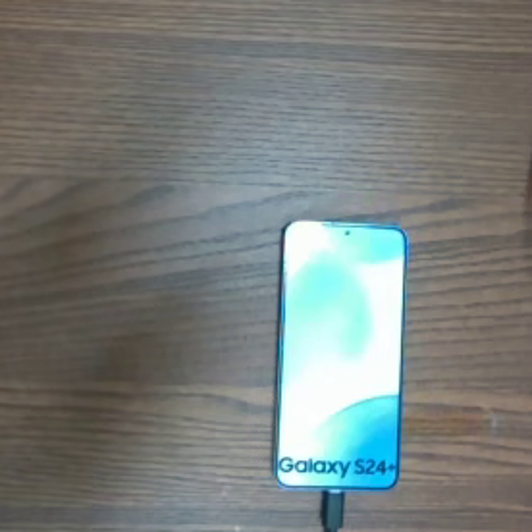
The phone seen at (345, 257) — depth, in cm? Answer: Approx. 37.5 centimeters
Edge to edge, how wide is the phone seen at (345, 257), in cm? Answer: Approx. 7.3 centimeters
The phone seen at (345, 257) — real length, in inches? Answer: Approx. 6.2 inches
